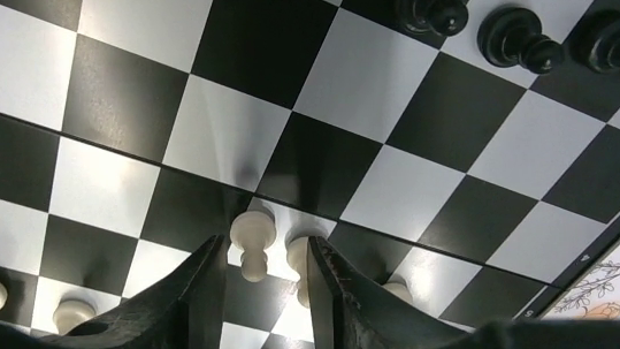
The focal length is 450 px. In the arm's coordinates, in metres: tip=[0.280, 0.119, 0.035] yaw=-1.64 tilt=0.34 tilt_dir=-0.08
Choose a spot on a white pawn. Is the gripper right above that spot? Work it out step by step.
White pawn: pixel (253, 233)
Going straight down, the gripper lands at: (263, 250)
Error right in the picture ≈ -0.003 m
Error up in the picture ≈ 0.005 m
Picture right, in the arm's axes = (cos(yaw), sin(yaw)) = (cos(-1.64), sin(-1.64)) = (-0.069, -0.998)
Picture up, in the arm's axes = (-sin(yaw), cos(yaw)) = (0.998, -0.069)
Move = error right × picture right + error up × picture up = -0.003 × (-0.069, -0.998) + 0.005 × (0.998, -0.069) = (0.005, 0.003) m
New position = tip + move = (0.280, 0.119) + (0.005, 0.003) = (0.285, 0.122) m
Length of the move = √(0.005² + 0.003²) = 0.006 m
Lined up (within 0.02 m)? 0.006 < 0.02, so yes
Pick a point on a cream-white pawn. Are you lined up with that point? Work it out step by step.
Cream-white pawn: pixel (71, 312)
Going straight down, the gripper lands at: (263, 250)
Error right in the picture ≈ -0.076 m
Error up in the picture ≈ -0.035 m
Picture right, in the arm's axes = (cos(yaw), sin(yaw)) = (cos(-1.64), sin(-1.64)) = (-0.069, -0.998)
Picture up, in the arm's axes = (-sin(yaw), cos(yaw)) = (0.998, -0.069)
Move = error right × picture right + error up × picture up = -0.076 × (-0.069, -0.998) + (-0.035) × (0.998, -0.069) = (-0.030, 0.078) m
New position = tip + move = (0.280, 0.119) + (-0.030, 0.078) = (0.250, 0.197) m
Length of the move = √((-0.030)² + 0.078²) = 0.084 m
Lined up (within 0.02 m)? 0.084 ≥ 0.02, so no
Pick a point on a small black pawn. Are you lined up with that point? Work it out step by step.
Small black pawn: pixel (511, 39)
Going straight down, the gripper lands at: (263, 250)
Error right in the picture ≈ 0.064 m
Error up in the picture ≈ 0.068 m
Picture right, in the arm's axes = (cos(yaw), sin(yaw)) = (cos(-1.64), sin(-1.64)) = (-0.069, -0.998)
Picture up, in the arm's axes = (-sin(yaw), cos(yaw)) = (0.998, -0.069)
Move = error right × picture right + error up × picture up = 0.064 × (-0.069, -0.998) + 0.068 × (0.998, -0.069) = (0.063, -0.069) m
New position = tip + move = (0.280, 0.119) + (0.063, -0.069) = (0.343, 0.050) m
Length of the move = √(0.063² + (-0.069)²) = 0.093 m
Lined up (within 0.02 m)? 0.093 ≥ 0.02, so no
